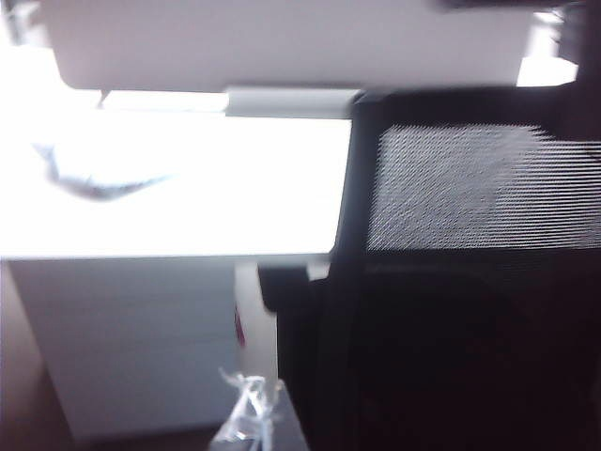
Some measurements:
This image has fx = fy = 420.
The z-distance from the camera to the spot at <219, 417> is 46 inches.
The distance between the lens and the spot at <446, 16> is 43 inches.
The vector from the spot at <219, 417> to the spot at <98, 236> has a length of 30 inches.
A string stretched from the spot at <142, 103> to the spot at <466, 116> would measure 41 inches.
